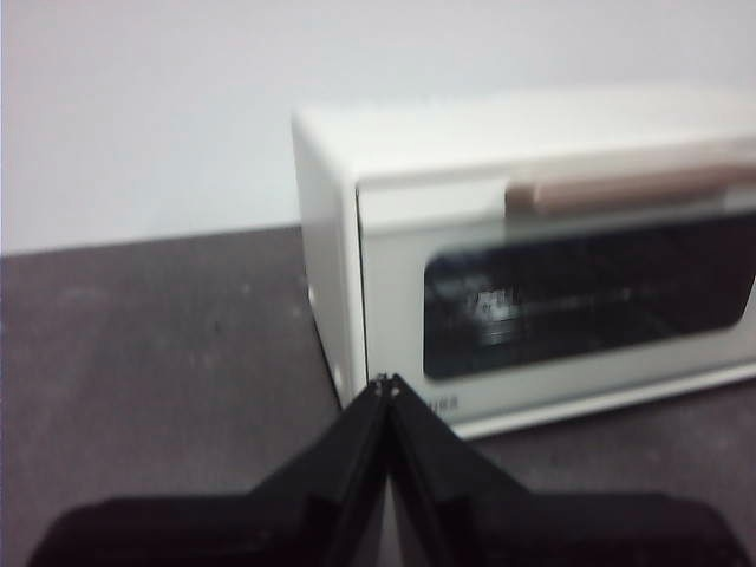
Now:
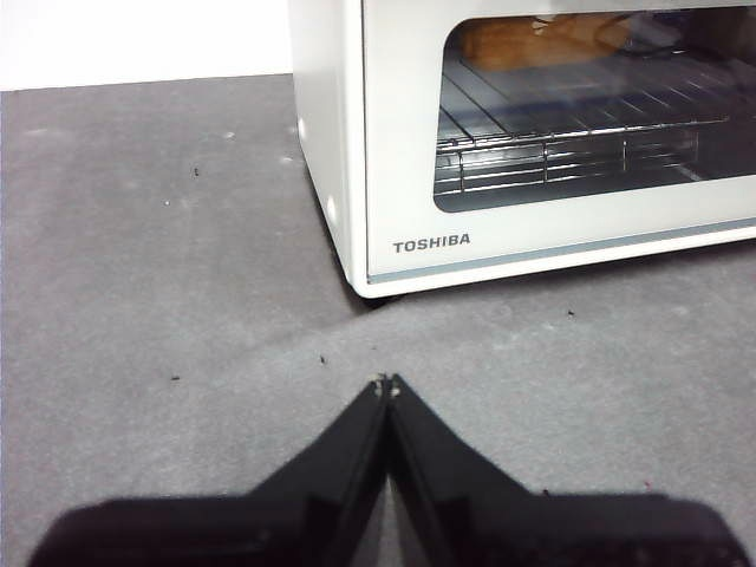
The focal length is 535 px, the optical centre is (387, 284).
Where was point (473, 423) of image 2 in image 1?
out of view
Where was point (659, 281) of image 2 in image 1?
[632, 426]
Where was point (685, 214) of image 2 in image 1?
[644, 369]
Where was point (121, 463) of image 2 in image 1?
out of view
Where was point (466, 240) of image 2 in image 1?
[454, 404]
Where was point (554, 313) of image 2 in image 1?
[538, 461]
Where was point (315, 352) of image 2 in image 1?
hidden
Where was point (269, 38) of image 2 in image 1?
[281, 197]
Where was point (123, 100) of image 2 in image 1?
[151, 258]
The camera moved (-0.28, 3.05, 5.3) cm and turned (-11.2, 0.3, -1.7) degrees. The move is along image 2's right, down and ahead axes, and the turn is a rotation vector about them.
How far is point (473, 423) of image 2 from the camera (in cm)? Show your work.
In image 1: out of view, so can't triangulate
Depth ~ 24.5 cm
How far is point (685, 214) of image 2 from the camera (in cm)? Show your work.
In image 1: (644, 369)
Lens distortion: small
Without the rotation = (644, 369) rotated by (11.2, -0.3, 1.7) degrees = (636, 271)
Disparity in y = 271 - 214 = 57 px
Pixels from centre = 271 - 284 = -13 px
Depth = (focal length * move down - pixels from centre * move ahead) / disparity = (535 * 3.05 - (-13) * 5.3) / 57 = (1631.75 - (-68.9)) / 57 = 1700.65 / 57 = 29.8 cm
